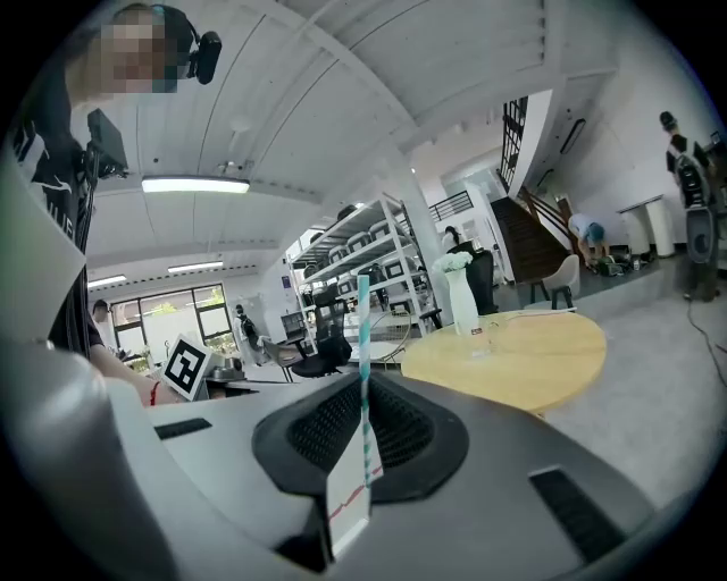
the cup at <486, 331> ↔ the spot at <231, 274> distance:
5.87 m
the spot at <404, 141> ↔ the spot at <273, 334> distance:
5.60 m
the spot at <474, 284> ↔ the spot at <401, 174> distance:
1.53 m
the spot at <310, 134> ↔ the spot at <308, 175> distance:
0.72 m
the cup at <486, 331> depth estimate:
0.37 m
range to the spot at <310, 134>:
1.49 m
